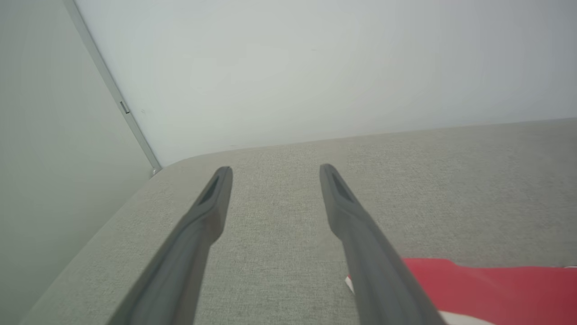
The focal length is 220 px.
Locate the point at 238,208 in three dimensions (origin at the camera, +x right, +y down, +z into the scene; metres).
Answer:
(-0.069, 0.075, 0.307)

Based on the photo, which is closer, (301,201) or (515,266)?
(515,266)

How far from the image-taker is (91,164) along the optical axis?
534 millimetres

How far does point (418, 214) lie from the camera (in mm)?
246

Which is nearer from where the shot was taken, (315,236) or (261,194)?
(315,236)

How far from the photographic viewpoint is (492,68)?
1.634 feet

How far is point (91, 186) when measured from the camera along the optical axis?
53.0cm

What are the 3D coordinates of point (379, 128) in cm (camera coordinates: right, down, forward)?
(25.0, -7.2, 60.1)

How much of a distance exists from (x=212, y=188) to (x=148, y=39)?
64.2cm

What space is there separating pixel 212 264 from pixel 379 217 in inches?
7.61

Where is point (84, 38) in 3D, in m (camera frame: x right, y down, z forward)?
(-0.518, -0.296, 0.532)

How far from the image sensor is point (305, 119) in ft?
2.017

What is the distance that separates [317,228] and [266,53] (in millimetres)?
448

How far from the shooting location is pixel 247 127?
649 millimetres

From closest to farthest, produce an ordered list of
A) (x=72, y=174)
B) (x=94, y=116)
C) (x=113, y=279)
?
(x=113, y=279) < (x=72, y=174) < (x=94, y=116)

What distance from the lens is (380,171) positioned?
0.322 meters

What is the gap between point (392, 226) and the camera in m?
0.238

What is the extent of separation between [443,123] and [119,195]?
0.908 m

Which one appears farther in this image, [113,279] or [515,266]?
[113,279]

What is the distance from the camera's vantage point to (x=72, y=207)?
0.482 metres

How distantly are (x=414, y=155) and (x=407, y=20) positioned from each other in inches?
12.85

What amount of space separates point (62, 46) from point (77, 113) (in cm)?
15.6

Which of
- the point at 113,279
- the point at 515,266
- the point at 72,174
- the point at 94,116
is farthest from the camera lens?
the point at 94,116
